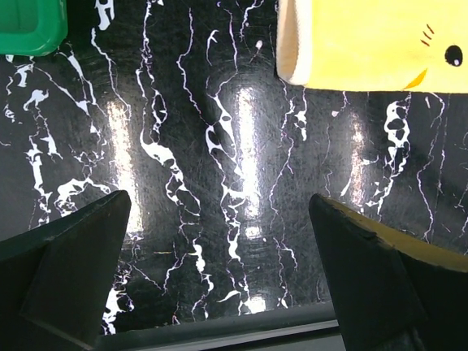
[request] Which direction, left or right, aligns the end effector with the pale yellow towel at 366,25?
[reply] right
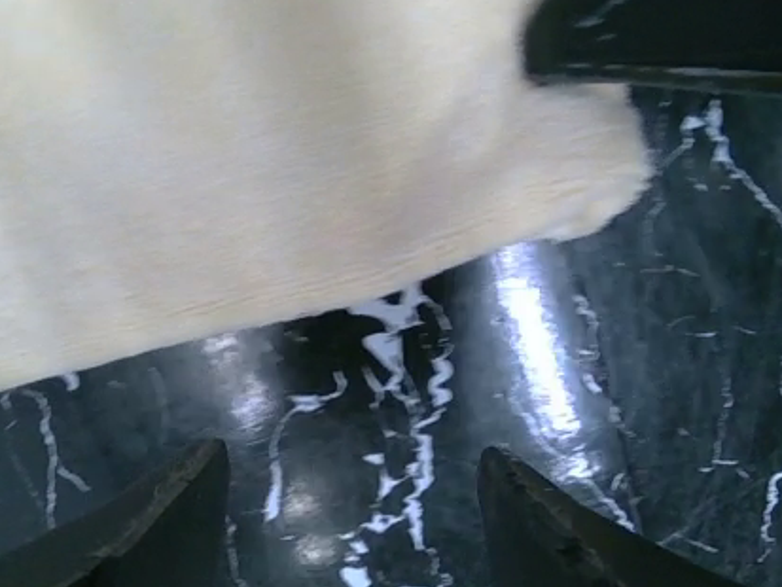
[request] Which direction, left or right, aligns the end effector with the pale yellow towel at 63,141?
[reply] left
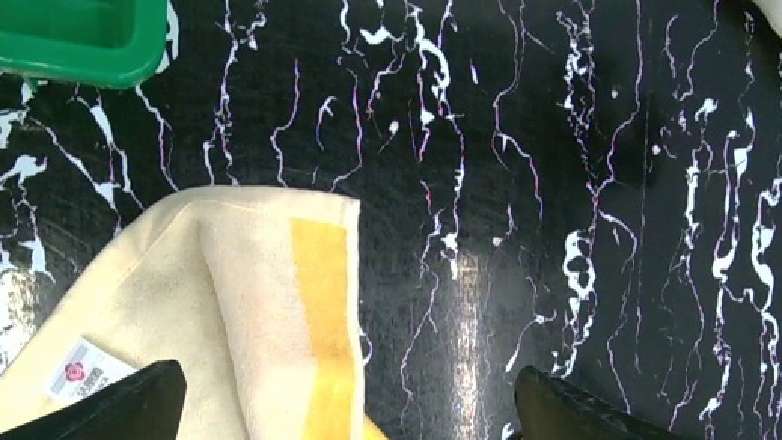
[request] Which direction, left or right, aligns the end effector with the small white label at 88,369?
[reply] left
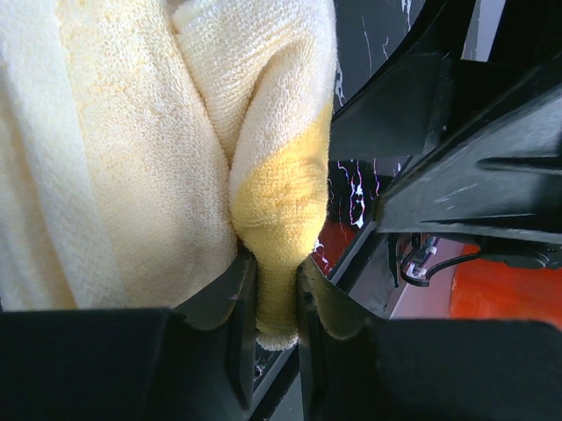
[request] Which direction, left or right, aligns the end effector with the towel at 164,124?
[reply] left
